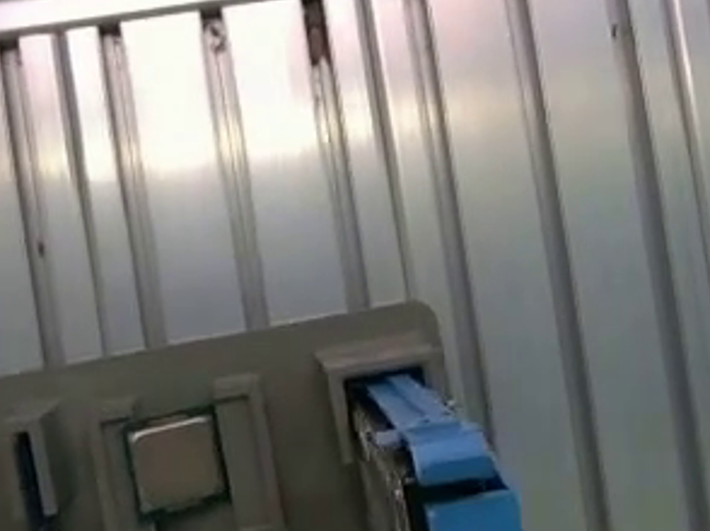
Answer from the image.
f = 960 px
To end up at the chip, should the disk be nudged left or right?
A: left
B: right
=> A
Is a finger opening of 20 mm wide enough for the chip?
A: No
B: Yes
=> A
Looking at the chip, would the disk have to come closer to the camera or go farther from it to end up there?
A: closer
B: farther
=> B
